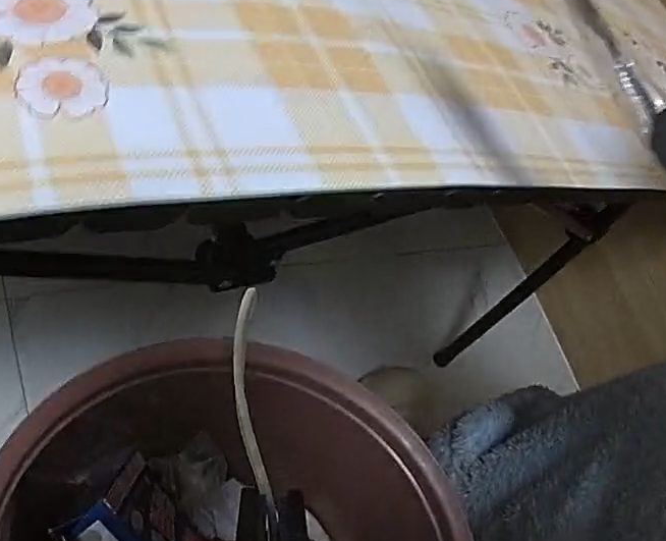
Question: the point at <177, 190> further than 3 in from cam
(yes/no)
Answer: Yes

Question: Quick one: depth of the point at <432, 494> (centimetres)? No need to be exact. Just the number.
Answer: 32

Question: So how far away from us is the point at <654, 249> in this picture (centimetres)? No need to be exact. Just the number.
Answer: 82

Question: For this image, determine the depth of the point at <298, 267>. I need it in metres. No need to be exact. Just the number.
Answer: 0.82

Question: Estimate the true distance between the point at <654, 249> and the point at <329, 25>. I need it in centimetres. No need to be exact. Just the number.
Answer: 75

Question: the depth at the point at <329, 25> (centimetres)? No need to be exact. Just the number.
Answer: 23

